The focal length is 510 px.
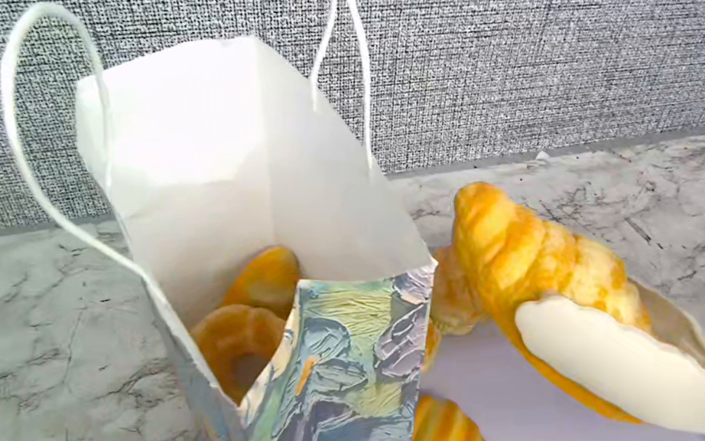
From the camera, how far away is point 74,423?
0.434 meters

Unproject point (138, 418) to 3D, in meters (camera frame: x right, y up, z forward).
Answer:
(-0.180, -0.158, 0.437)

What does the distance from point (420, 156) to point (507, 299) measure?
0.498 metres

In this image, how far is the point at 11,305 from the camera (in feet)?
1.684

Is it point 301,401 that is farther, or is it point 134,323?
point 134,323

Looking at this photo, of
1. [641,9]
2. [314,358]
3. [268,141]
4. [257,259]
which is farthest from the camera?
[641,9]

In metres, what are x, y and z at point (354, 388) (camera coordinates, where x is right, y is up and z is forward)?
(0.002, -0.081, 0.259)

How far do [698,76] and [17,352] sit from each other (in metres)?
0.919

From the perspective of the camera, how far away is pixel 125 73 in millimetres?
307

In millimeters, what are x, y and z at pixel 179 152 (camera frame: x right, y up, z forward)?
(-114, 41, 352)

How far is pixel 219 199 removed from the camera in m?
0.395

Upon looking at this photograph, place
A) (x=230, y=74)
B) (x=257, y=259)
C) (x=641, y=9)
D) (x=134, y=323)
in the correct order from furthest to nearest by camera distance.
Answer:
1. (x=641, y=9)
2. (x=134, y=323)
3. (x=257, y=259)
4. (x=230, y=74)

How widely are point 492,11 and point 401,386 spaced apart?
47.8 centimetres

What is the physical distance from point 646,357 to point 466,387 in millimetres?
281

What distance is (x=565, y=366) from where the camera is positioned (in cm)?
20.6

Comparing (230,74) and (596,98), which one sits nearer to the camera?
(230,74)

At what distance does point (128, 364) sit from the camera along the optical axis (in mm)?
473

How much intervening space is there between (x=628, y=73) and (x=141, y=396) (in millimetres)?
713

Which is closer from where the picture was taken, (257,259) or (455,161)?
(257,259)

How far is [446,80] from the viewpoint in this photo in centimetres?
64.7

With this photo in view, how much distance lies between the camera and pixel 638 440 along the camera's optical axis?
0.424 m

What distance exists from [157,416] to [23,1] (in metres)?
0.362

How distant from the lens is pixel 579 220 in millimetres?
620
